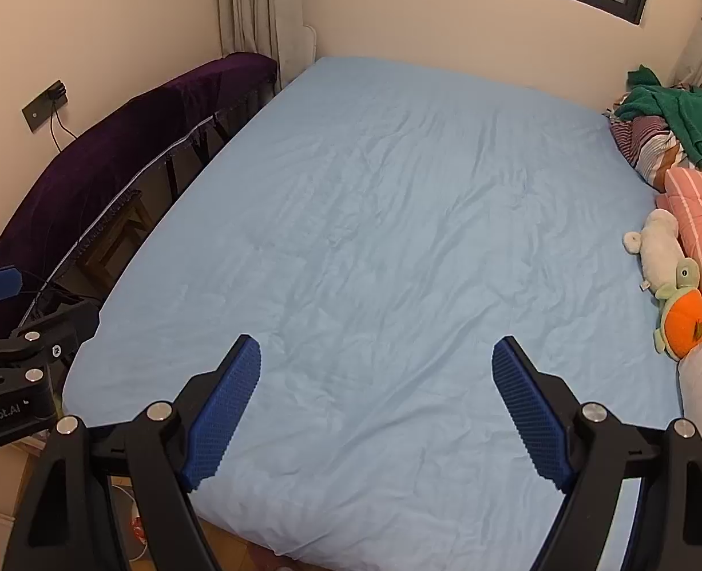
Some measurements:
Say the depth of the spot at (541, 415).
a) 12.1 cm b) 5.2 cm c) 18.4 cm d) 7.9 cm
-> d) 7.9 cm
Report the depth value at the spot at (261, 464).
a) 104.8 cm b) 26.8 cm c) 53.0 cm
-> c) 53.0 cm
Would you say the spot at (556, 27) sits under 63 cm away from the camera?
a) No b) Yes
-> a) No
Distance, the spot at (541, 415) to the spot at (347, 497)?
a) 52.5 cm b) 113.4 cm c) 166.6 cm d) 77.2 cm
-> a) 52.5 cm
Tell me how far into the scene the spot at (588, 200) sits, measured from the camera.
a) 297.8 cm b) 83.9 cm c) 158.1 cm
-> b) 83.9 cm
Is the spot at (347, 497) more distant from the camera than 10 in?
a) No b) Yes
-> b) Yes
